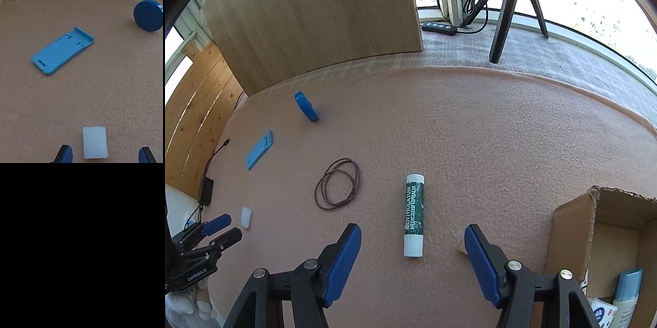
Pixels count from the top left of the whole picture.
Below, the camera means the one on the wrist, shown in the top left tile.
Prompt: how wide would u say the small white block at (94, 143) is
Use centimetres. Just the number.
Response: 2.1

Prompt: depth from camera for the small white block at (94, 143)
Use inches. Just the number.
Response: 5.6

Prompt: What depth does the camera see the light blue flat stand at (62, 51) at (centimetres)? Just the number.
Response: 18.8

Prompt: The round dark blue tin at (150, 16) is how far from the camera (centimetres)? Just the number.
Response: 20.6

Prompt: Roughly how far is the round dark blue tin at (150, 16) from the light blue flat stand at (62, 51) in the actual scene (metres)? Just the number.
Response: 0.136

